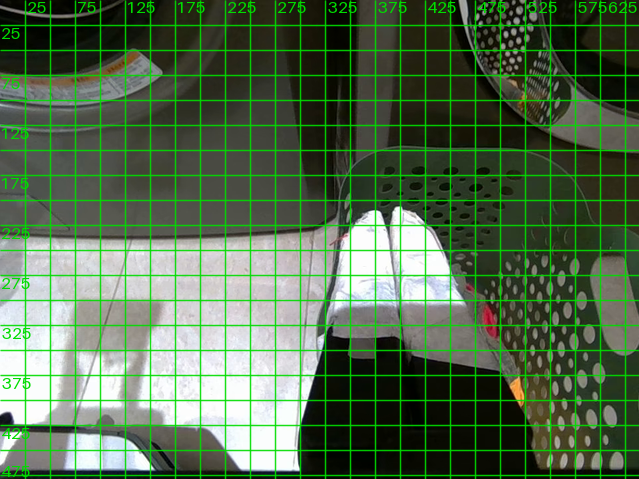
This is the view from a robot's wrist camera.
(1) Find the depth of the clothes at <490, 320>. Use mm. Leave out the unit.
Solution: 622
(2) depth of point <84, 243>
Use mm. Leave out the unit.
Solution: 813
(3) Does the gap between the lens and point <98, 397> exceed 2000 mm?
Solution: no
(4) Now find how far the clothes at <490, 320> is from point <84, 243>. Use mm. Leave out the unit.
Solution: 720
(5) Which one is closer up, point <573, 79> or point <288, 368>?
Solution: point <573, 79>
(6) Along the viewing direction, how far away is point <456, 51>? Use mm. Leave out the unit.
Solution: 412
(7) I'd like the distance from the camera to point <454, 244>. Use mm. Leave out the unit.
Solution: 642
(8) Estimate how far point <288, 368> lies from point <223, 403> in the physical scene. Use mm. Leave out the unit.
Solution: 110
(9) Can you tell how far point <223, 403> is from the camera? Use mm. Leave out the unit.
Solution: 664
